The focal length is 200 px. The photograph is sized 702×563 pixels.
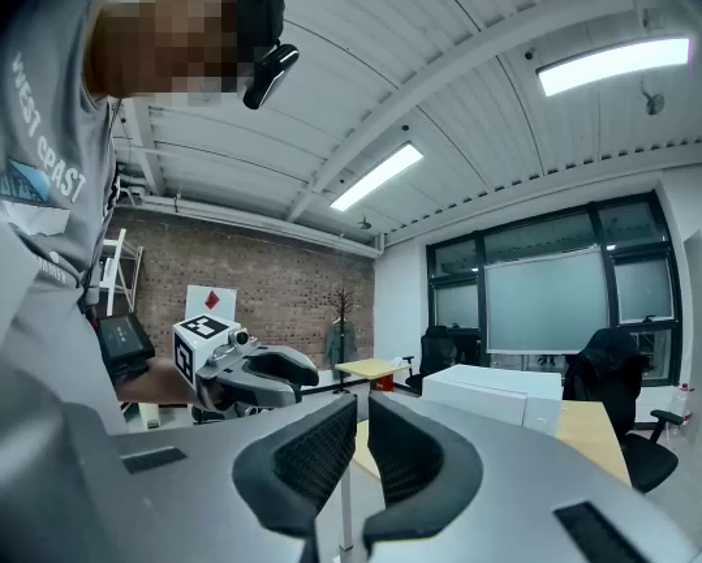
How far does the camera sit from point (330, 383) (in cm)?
319.4

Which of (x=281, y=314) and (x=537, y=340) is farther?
(x=281, y=314)

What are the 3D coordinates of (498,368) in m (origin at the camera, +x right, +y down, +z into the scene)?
(2.173, 1.256, 2.308)

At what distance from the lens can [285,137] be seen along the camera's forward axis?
5.661 feet

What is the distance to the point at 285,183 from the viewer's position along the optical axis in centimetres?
240.6

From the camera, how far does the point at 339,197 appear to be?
7.137 feet

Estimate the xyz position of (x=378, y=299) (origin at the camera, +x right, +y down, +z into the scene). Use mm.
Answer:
(570, 367, 4080)

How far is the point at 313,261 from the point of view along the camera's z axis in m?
3.482

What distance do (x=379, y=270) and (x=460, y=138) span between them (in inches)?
114.19

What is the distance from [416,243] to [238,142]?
3.041 metres

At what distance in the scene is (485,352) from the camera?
7.964 feet

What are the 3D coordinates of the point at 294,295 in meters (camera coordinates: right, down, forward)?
(-0.923, 0.219, 3.193)

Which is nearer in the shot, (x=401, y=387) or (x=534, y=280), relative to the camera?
(x=534, y=280)

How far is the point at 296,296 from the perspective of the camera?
10.484ft

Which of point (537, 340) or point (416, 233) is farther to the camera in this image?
point (416, 233)

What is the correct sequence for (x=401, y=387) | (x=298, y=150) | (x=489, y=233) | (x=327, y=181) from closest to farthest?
(x=298, y=150) → (x=327, y=181) → (x=489, y=233) → (x=401, y=387)

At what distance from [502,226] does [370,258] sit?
261.3cm

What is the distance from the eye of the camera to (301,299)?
10.642 feet

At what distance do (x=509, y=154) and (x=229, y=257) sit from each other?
12.445 feet

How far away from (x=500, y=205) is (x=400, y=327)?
256.5 centimetres

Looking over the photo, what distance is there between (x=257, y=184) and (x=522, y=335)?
4147 millimetres

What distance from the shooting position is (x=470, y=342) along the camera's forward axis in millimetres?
2676

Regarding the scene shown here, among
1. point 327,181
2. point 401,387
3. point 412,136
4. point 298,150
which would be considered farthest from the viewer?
point 401,387
